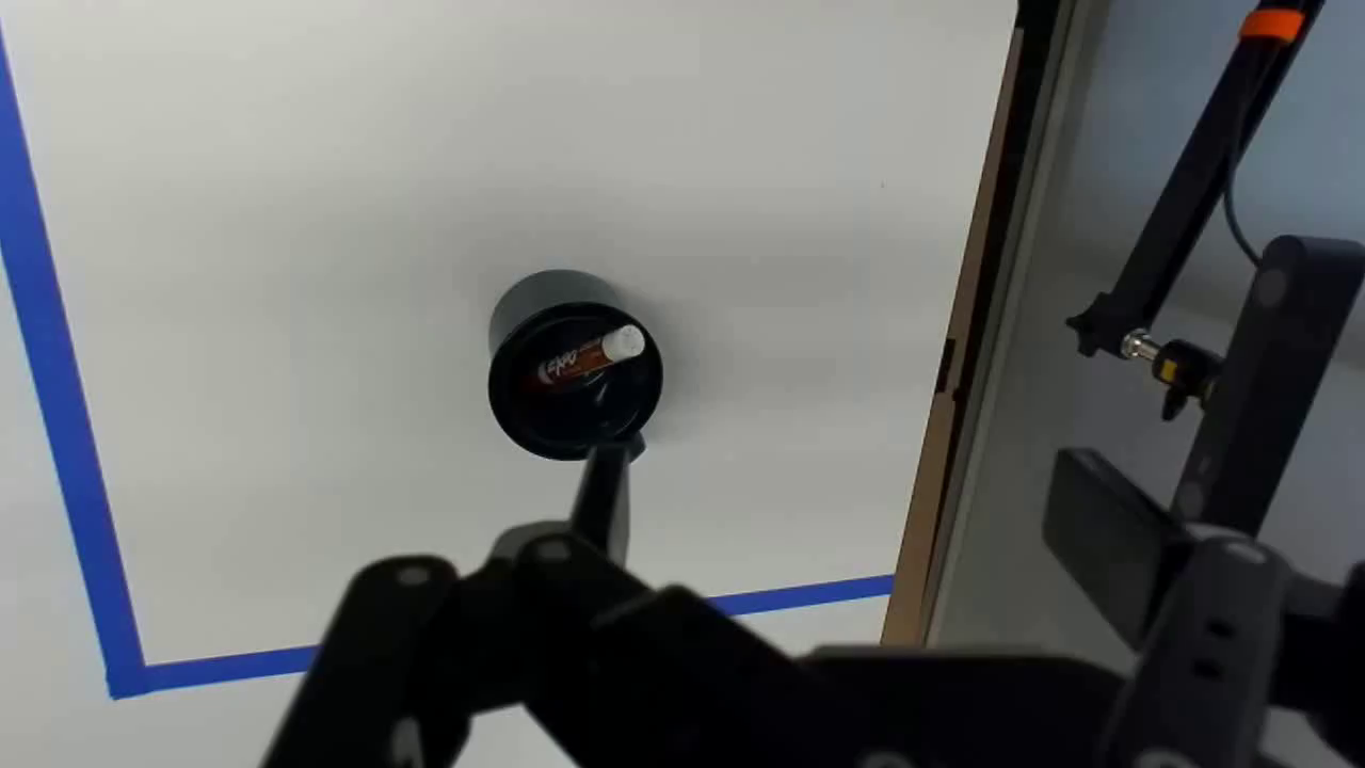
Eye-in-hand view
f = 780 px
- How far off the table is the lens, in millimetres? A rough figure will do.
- It's 520 mm up.
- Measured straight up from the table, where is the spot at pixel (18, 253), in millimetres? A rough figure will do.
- It's 0 mm up.
